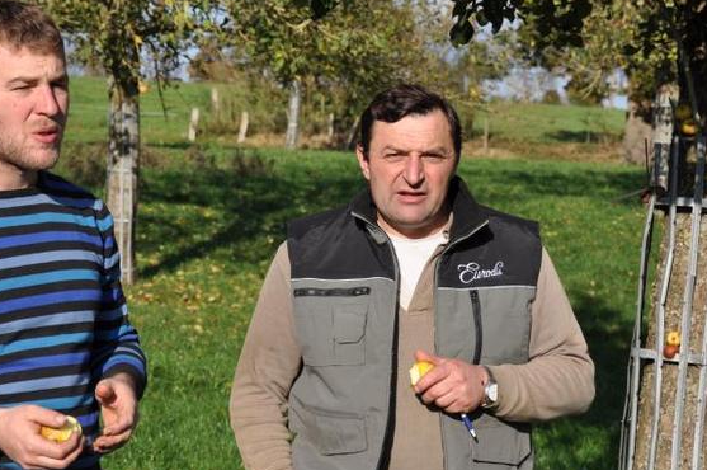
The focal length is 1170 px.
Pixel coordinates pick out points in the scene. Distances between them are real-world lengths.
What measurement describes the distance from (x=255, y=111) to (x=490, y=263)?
140ft

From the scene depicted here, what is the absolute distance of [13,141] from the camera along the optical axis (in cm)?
267

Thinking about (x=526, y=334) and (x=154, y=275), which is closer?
(x=526, y=334)

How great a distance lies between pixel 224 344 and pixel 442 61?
33447 millimetres

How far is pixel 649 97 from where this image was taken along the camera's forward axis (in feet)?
88.7

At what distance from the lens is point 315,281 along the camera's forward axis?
313cm

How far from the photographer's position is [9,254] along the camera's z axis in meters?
2.70

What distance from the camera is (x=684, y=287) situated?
14.4 ft

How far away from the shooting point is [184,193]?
2081cm

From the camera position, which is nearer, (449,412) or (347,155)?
(449,412)

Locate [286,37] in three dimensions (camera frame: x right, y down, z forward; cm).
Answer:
(-70, -205, 1216)

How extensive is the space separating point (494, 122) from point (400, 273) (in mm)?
53622

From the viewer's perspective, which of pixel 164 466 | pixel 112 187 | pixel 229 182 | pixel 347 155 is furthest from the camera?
pixel 347 155

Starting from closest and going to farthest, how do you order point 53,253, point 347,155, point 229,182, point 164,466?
point 53,253
point 164,466
point 229,182
point 347,155

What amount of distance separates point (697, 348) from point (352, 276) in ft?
6.15

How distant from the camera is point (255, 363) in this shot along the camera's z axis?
328 cm

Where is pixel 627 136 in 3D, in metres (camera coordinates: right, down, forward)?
(9.20, -3.30, 39.22)

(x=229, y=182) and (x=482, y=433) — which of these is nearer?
(x=482, y=433)

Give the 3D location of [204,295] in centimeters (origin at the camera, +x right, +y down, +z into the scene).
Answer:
(-167, 68, 1312)

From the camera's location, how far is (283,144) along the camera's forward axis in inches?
1752

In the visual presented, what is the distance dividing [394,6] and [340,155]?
1210 cm

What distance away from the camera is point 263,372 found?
3264 millimetres

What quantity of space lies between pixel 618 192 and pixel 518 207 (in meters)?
4.61
